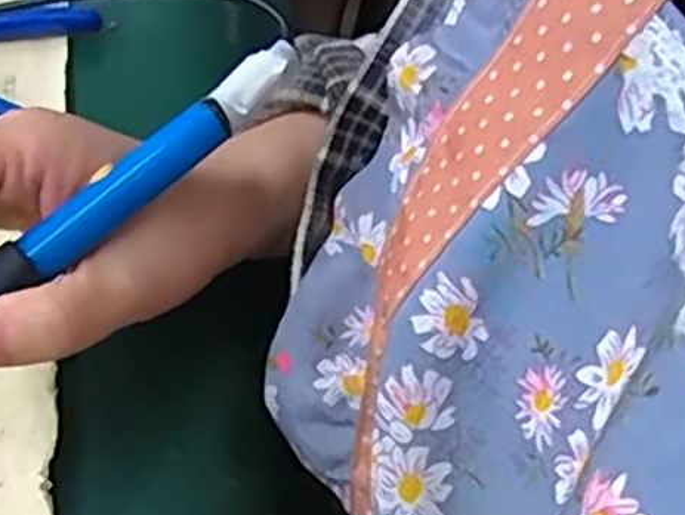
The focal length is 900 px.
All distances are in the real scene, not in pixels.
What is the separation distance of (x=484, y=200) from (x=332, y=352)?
0.252 ft

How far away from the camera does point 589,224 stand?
0.669 ft

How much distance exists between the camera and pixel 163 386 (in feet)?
0.96

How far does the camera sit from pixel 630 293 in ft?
0.64

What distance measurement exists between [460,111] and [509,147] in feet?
0.07

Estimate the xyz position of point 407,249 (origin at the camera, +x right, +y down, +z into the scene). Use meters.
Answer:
(0.015, -0.002, 0.228)

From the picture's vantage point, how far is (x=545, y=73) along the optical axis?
0.697ft

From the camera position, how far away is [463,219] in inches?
8.51

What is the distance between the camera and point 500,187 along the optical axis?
0.21 metres

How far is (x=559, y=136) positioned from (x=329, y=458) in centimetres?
12.1

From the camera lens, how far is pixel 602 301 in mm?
199

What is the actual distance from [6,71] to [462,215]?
24.7 cm

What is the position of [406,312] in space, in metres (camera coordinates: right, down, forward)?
(0.014, 0.013, 0.222)

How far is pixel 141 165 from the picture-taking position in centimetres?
23.5

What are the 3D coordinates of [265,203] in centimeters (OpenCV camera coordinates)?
(-2.5, -1.7, 28.9)

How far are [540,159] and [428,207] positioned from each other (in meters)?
0.03

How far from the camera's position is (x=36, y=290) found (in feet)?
0.71
